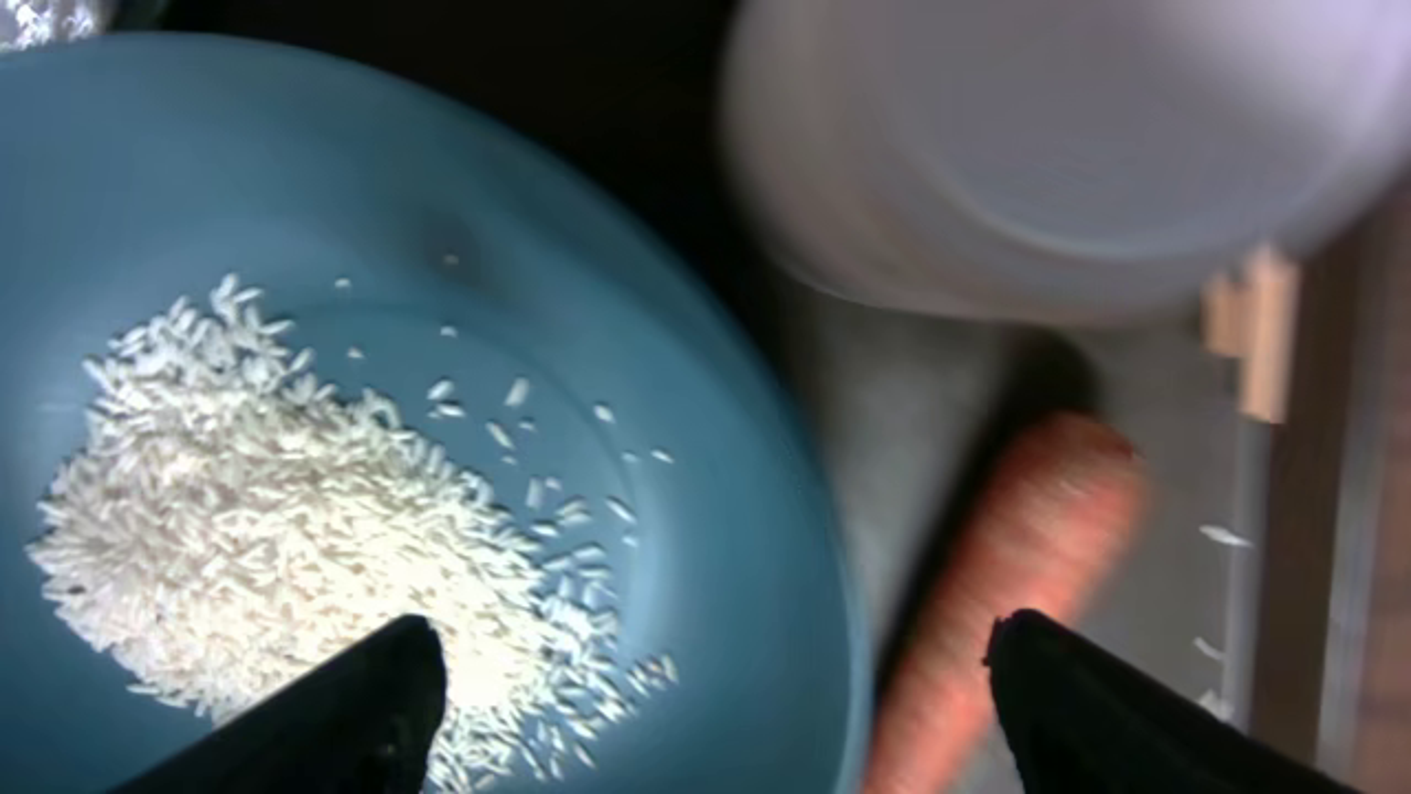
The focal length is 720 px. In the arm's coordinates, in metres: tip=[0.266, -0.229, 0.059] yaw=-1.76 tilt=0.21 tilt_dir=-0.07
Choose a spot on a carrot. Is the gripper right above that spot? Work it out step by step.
Carrot: at (1046, 537)
Going straight down, the gripper lands at: (713, 487)
Offset right in the picture: about 0.063 m
Offset up in the picture: about -0.001 m
Picture right, in the arm's axes = (cos(yaw), sin(yaw)) = (cos(-1.76), sin(-1.76)) = (-0.188, -0.982)
Picture up, in the arm's axes = (-sin(yaw), cos(yaw)) = (0.982, -0.188)
Move = offset right * picture right + offset up * picture up = 0.063 * (-0.188, -0.982) + (-0.001) * (0.982, -0.188) = (-0.013, -0.062) m
Goal = tip + move = (0.266, -0.229) + (-0.013, -0.062) = (0.253, -0.291) m
Distance to move = sqrt((-0.013)^2 + (-0.062)^2) = 0.063 m
Lined up (within 0.02 m)? 0.063 >= 0.02, so no
